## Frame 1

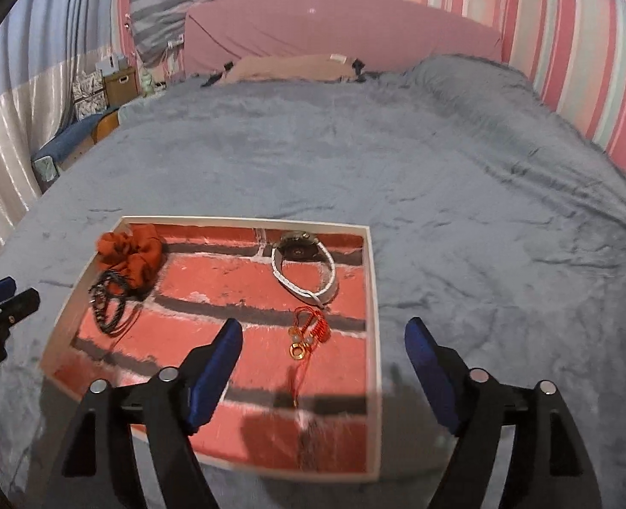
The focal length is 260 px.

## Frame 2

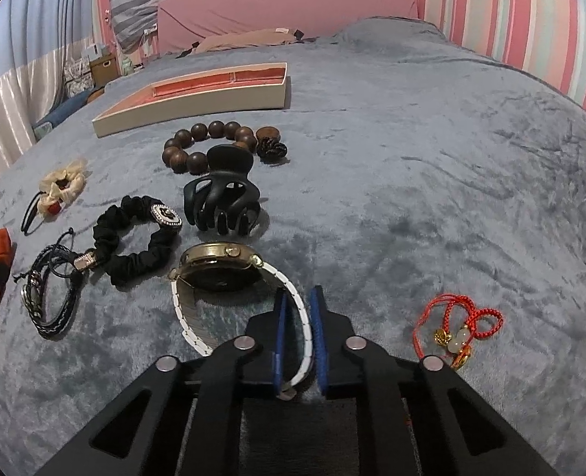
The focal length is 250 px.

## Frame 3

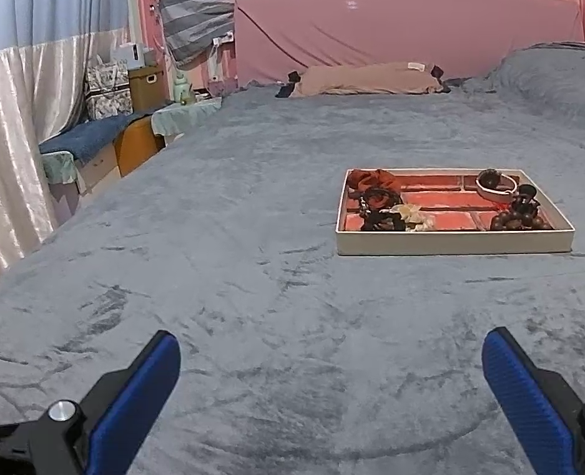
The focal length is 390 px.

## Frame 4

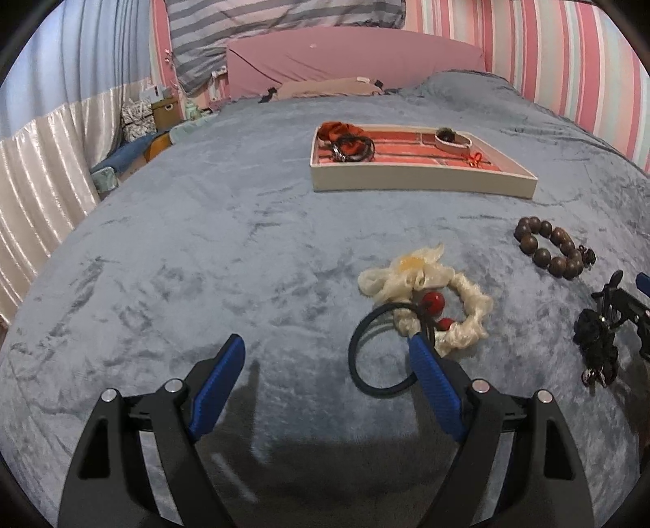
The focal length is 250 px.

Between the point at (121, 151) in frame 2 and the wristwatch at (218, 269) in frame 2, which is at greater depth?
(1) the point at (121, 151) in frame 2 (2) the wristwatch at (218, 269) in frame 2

(1)

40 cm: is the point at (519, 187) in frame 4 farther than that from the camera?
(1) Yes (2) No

(2)

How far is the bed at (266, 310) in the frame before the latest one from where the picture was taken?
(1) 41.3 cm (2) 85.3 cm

(1)

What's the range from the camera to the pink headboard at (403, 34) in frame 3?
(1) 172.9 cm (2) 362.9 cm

(1)

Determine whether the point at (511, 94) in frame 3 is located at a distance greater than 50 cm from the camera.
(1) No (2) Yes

(2)

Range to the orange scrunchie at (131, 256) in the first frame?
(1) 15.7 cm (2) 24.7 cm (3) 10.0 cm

(2)

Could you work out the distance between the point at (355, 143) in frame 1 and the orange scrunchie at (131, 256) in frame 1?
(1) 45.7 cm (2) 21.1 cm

(1)

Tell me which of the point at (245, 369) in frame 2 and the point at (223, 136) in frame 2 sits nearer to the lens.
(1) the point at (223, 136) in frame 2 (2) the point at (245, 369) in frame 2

(2)

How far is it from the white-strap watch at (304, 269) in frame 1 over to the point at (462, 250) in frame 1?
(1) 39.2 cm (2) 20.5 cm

(2)

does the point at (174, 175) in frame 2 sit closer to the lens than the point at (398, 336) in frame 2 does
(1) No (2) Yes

(1)

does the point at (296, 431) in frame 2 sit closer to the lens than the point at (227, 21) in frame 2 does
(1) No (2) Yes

(2)

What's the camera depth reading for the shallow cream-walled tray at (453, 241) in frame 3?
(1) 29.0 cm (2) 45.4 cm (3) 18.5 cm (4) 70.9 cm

(2)

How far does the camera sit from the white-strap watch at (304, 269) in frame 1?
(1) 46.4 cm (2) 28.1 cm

(2)

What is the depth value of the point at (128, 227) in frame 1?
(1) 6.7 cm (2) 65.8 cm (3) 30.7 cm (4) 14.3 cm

(3)

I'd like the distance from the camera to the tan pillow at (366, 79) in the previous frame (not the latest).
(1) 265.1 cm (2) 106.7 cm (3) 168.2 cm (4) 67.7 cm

(3)

